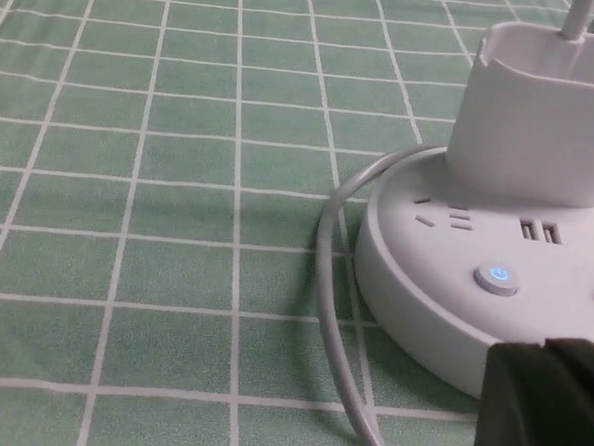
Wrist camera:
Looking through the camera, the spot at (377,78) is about 47.2 cm away.
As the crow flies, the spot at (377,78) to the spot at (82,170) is 19.7 cm.
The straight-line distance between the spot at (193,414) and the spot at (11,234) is 11.9 cm.
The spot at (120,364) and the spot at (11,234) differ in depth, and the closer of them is the spot at (120,364).
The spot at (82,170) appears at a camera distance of 36.3 cm.
